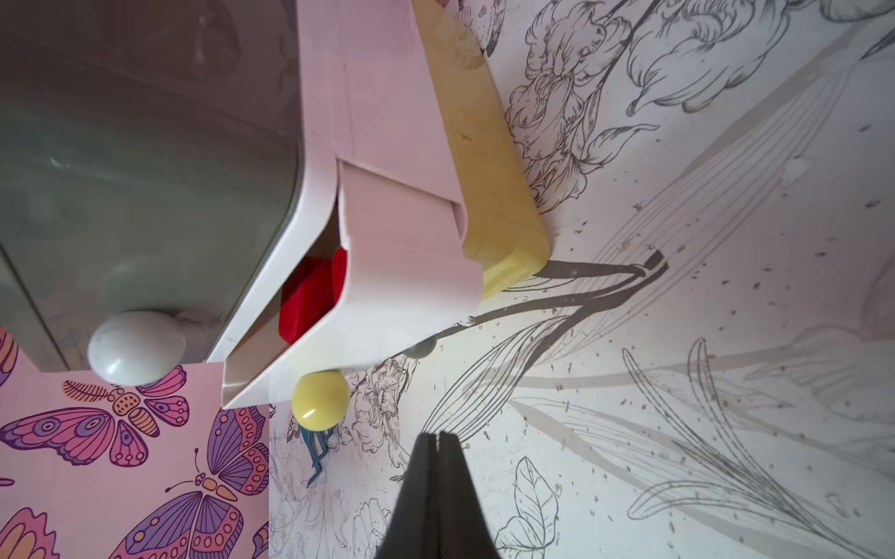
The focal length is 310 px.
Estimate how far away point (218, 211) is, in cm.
8.8
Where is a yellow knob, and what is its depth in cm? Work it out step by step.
Pixel: (321, 394)
Edges: (292, 400), (349, 400)
Apparent span = 349 - 292 = 57 px
Actual span ≈ 2.8 cm
Depth = focal length * actual span / apparent span = 310 * 2.8 / 57 = 15.2 cm
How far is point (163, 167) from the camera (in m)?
0.08
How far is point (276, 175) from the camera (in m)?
0.09
